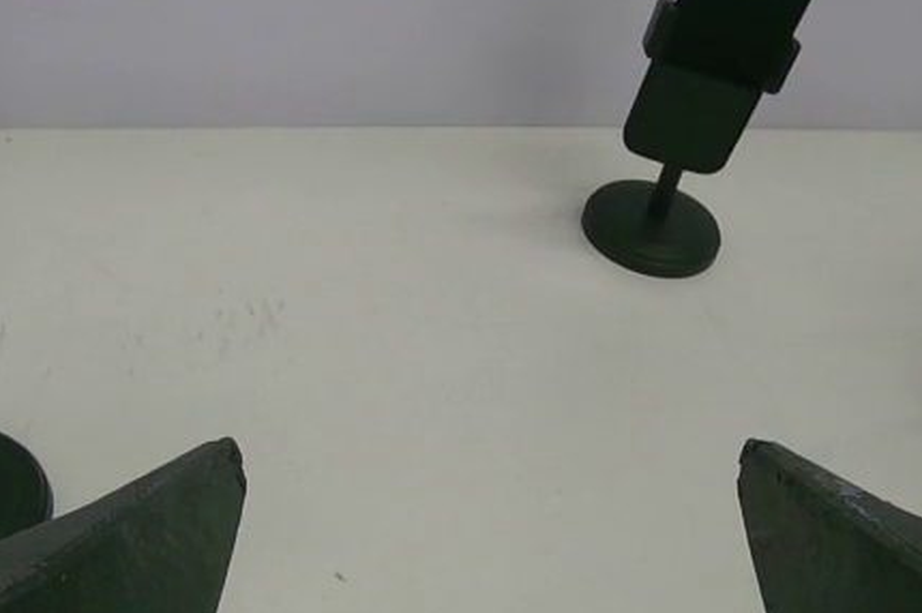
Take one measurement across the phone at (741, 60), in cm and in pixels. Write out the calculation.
Actual size ≈ 7.8 cm
Endpoints: (670, 32), (782, 76)
Size in the image = sqrt((782 - 670)^2 + (76 - 32)^2) = 120 px
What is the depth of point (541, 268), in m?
0.630
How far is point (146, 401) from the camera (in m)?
0.487
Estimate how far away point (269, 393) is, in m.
0.505
